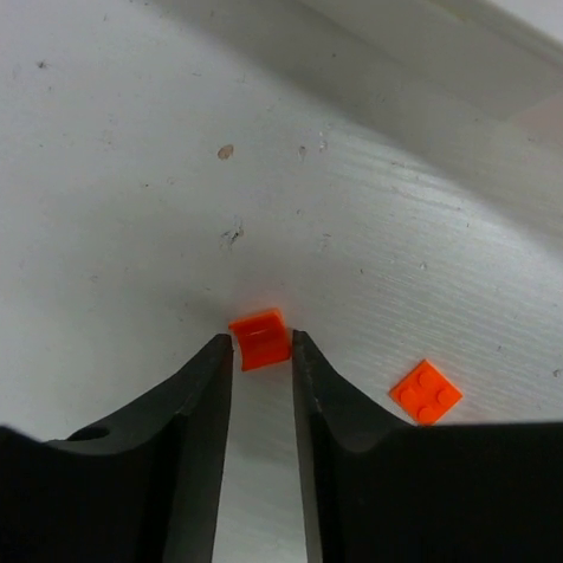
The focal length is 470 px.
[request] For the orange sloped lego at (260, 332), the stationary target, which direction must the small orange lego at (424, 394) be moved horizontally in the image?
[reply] left
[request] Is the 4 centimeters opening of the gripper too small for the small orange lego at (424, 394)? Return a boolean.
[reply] false
